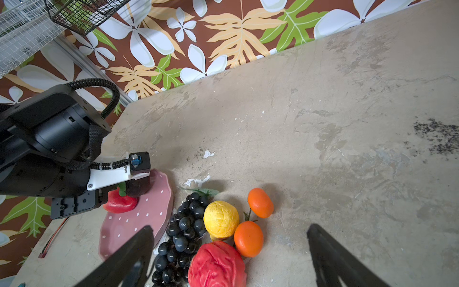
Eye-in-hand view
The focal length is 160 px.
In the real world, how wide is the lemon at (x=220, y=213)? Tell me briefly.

I'd say 5.3 cm.

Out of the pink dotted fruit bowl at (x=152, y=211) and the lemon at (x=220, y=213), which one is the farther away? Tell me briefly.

That's the pink dotted fruit bowl.

